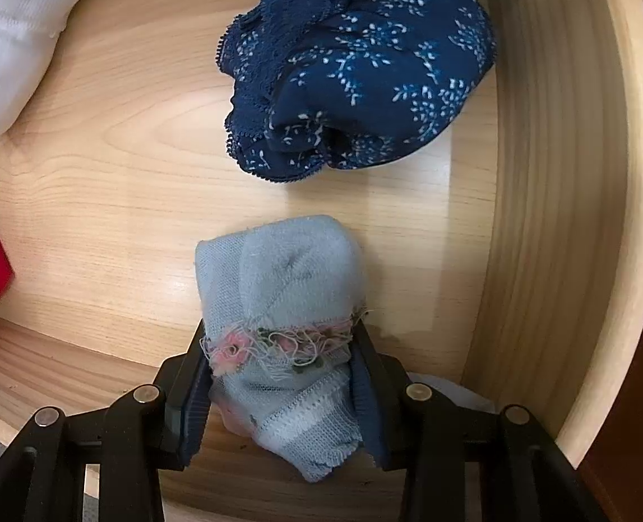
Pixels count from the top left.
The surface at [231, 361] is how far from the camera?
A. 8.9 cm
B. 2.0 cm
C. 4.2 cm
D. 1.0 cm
A
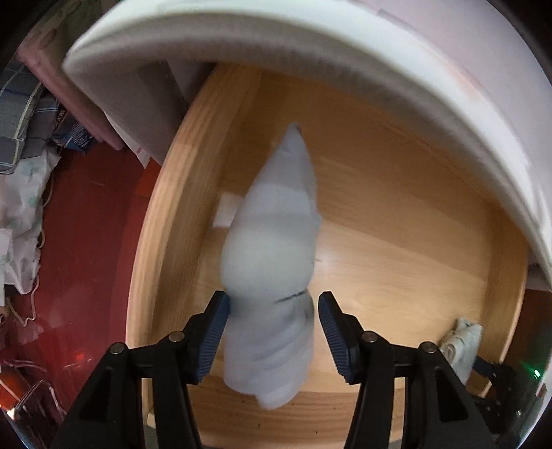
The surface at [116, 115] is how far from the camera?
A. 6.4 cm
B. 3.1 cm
A
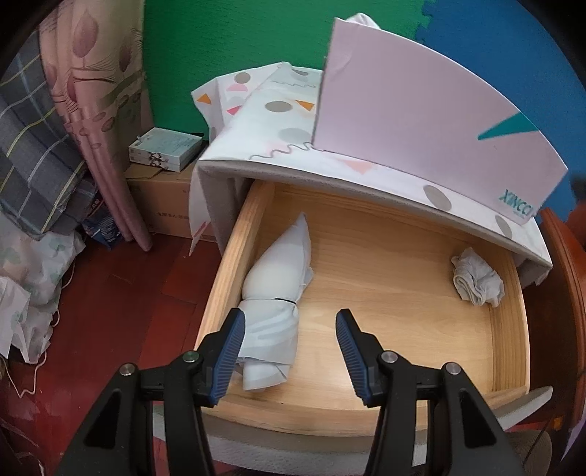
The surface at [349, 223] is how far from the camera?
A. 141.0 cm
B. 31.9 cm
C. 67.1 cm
B
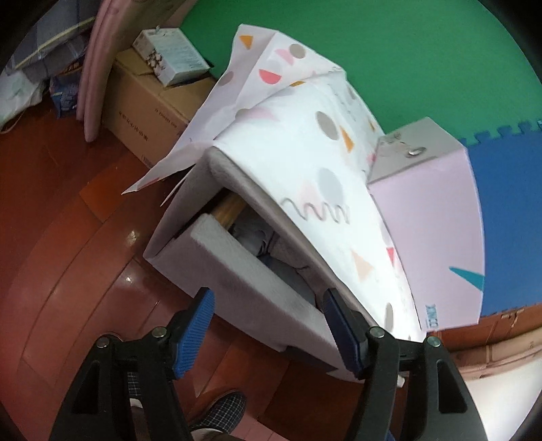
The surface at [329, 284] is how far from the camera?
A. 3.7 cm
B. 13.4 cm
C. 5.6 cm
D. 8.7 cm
B
